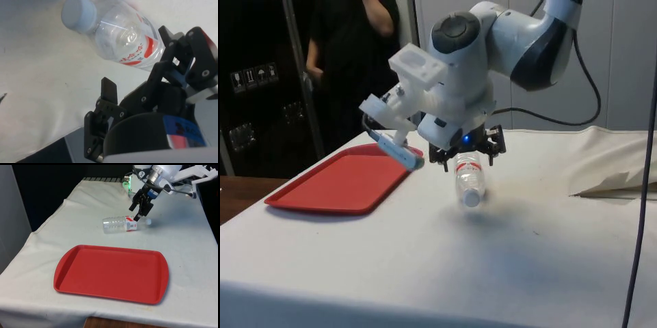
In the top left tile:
<question>Who's farther from the camera here, the bottle located at [123, 37] or the surface at [58, 148]? Return JSON.</question>
<answer>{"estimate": "surface at [58, 148]"}</answer>
<question>Range to the surface at [3, 148]? [inches] A rough figure will do. Return JSON.</question>
<answer>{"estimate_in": 23}</answer>
<question>Is the surface at [56, 7] set back farther from the camera than the surface at [84, 54]? Return JSON.</question>
<answer>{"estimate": false}</answer>
<question>Of the two, the surface at [10, 97] and the surface at [102, 35], which is closest to the camera? Return JSON.</question>
<answer>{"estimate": "surface at [102, 35]"}</answer>
<question>Camera-to-surface at [110, 8] range? [inches] A rough figure will do. Return JSON.</question>
<answer>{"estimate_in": 9}</answer>
